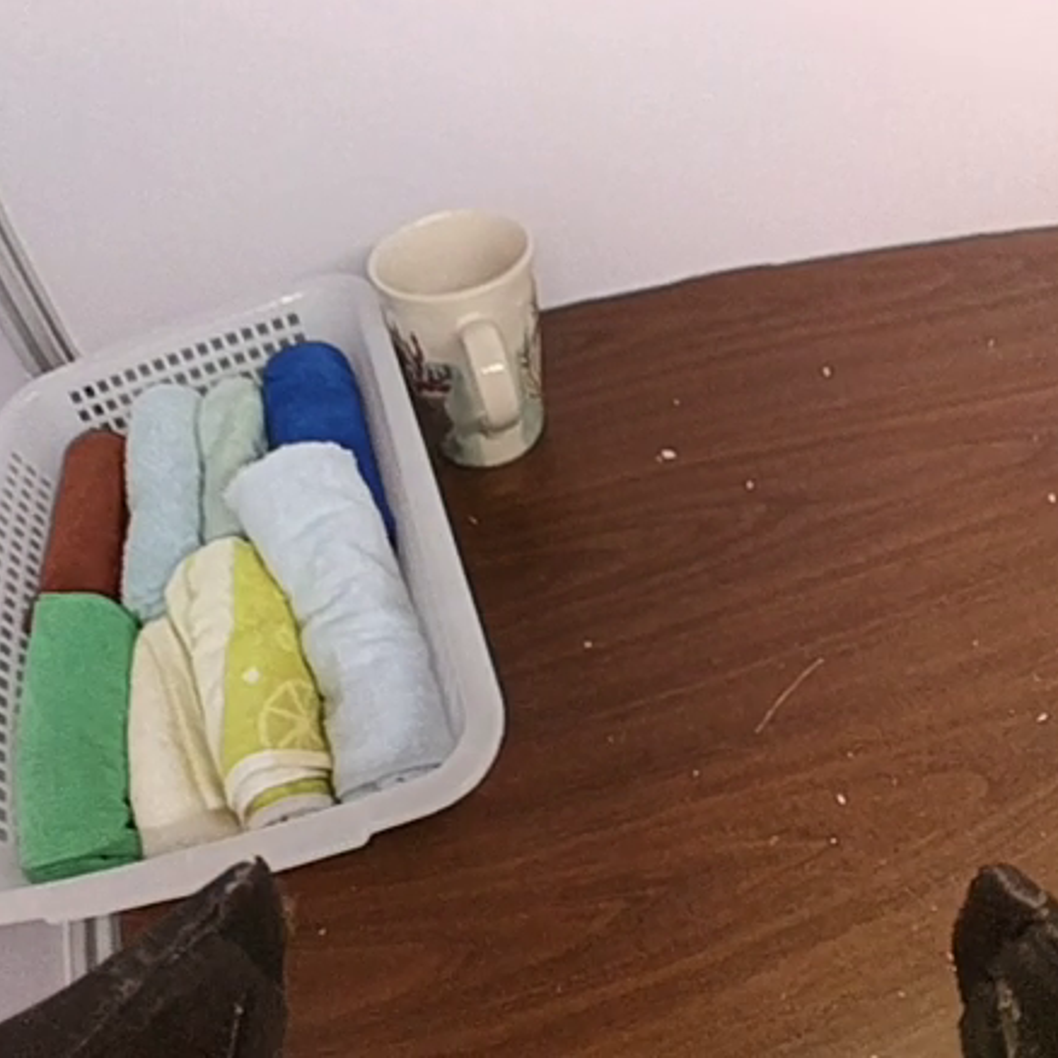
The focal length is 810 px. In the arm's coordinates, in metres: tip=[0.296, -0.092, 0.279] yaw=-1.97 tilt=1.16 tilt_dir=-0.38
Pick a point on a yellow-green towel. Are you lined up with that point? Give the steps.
Yellow-green towel: at (262, 701)
Where the gripper would land if lowered straight down: (642, 1052)
Error right in the picture ≈ -0.157 m
Error up in the picture ≈ 0.122 m
Picture right, in the arm's axes = (cos(yaw), sin(yaw)) = (cos(-1.97), sin(-1.97)) = (-0.389, -0.921)
Picture up, in the arm's axes = (-sin(yaw), cos(yaw)) = (0.921, -0.389)
Move = error right · picture right + error up · picture up = -0.157 · (-0.389, -0.921) + 0.122 · (0.921, -0.389) = (0.173, 0.097) m
Target = tip + move = (0.296, -0.092) + (0.173, 0.097) = (0.469, 0.005) m
Distance to move = √(0.173² + 0.097²) = 0.198 m
Lined up (within 0.02 m)? 0.198 ≥ 0.02, so no
